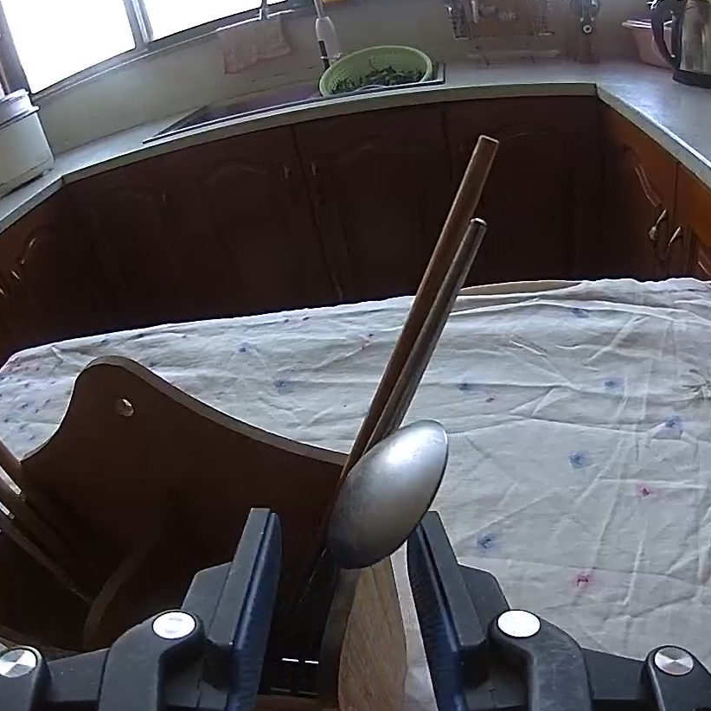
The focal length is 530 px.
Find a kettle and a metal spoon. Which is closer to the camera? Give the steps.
Kettle: pixel (694, 56), depth ≈ 85.0 cm
Metal spoon: pixel (391, 486), depth ≈ 10.3 cm
Depths: 10.3 < 85.0
Answer: metal spoon
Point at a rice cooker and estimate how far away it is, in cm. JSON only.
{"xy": [6, 142], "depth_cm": 130.7}
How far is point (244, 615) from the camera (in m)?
0.08
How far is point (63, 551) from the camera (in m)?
0.19
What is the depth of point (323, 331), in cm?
45.9
